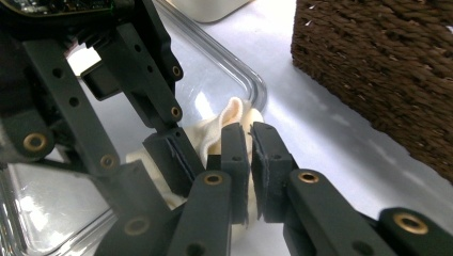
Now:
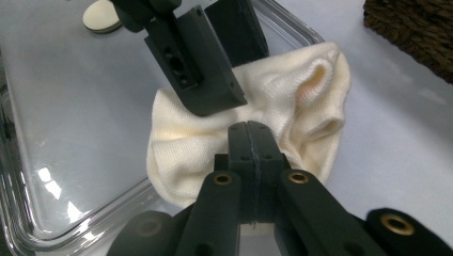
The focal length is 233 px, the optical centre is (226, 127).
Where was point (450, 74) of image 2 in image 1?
[349, 102]
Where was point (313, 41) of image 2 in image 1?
[253, 80]
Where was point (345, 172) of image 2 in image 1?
hidden
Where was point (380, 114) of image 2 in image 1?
[303, 136]
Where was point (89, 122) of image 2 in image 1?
hidden
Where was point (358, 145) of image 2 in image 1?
hidden
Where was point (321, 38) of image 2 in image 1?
[260, 77]
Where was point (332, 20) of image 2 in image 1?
[270, 62]
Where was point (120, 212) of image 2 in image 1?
[100, 229]
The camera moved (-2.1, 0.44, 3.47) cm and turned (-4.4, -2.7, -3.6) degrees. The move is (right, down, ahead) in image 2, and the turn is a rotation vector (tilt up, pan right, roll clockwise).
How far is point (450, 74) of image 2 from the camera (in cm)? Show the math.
Same point in image 1: (349, 102)
Lens distortion: small
With the camera's turn undone = (349, 102) rotated by (4.4, 2.7, 3.6) degrees = (367, 91)
Parallax in x = 367 - 450 = -83 px
Pixels from centre = 367 - 226 = 141 px
Depth = (focal length × move right - pixels from centre × move ahead) / parallax = (233 × (-2.1) - 141 × 3.47) / (-83) = (-489.3 - 489.27) / (-83) = -978.57 / (-83) = 11.8 cm
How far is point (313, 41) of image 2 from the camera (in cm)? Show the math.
Same point in image 1: (253, 80)
Lens distortion: small
With the camera's turn undone = (253, 80) rotated by (4.4, 2.7, 3.6) degrees = (268, 63)
Parallax in x = 268 - 313 = -45 px
Pixels from centre = 268 - 226 = 42 px
Depth = (focal length × move right - pixels from centre × move ahead) / parallax = (233 × (-2.1) - 42 × 3.47) / (-45) = (-489.3 - 145.74) / (-45) = -635.04 / (-45) = 14.1 cm
